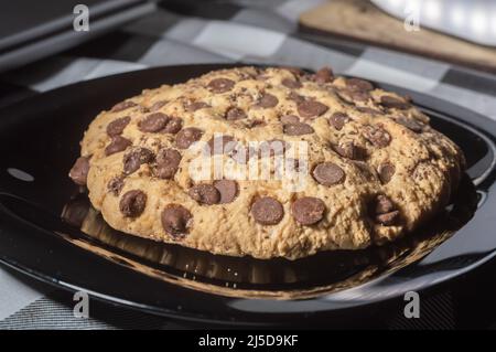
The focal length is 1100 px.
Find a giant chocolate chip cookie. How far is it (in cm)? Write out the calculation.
Pixel: (265, 213)
Opposite edges: (76, 163), (463, 167)
Span in the image = sqrt((463 - 76)**2 + (167 - 163)**2) = 387 px
Physical span ~ 12.2 cm
Depth = focal length * physical span / span in the image = 1100 * 12.2 / 387 = 34.7 cm
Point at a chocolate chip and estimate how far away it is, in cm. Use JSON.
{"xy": [308, 210], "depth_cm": 33.0}
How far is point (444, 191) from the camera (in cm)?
35.5
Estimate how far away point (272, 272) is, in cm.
32.7
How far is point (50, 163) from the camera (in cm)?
37.8
